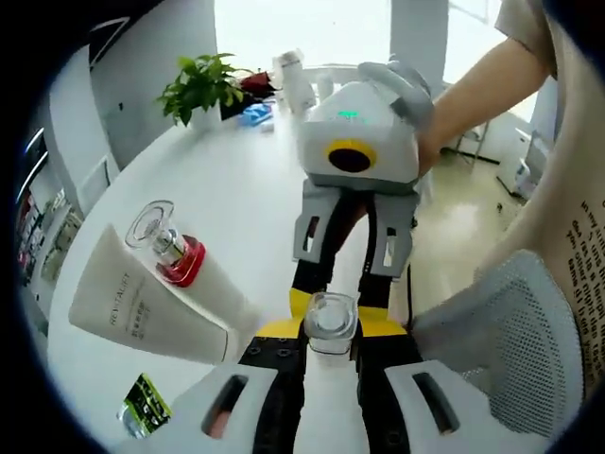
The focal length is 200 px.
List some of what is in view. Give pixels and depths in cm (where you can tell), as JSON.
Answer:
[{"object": "white table", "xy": [236, 199], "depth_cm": 35.1}, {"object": "white tube", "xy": [142, 307]}]

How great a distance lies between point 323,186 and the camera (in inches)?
5.82

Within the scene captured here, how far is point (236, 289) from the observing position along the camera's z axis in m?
0.179

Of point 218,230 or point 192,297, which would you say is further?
point 218,230

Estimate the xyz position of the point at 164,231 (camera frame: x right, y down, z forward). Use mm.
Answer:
(-98, -1, 96)

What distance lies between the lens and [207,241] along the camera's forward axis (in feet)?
0.940

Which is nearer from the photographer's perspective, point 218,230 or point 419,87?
point 419,87

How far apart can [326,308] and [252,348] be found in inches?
1.92

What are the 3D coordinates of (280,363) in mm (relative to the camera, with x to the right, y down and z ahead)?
(-16, 50, 64)

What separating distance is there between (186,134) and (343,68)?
61.14 inches

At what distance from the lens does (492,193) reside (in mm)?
1529

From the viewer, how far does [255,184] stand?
375mm

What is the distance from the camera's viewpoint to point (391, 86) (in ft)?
0.275

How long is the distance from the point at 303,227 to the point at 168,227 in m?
0.097

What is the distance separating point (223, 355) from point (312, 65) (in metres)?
2.142

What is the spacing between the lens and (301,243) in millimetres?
147

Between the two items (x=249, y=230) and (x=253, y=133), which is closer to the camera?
(x=249, y=230)

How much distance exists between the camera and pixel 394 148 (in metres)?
0.088
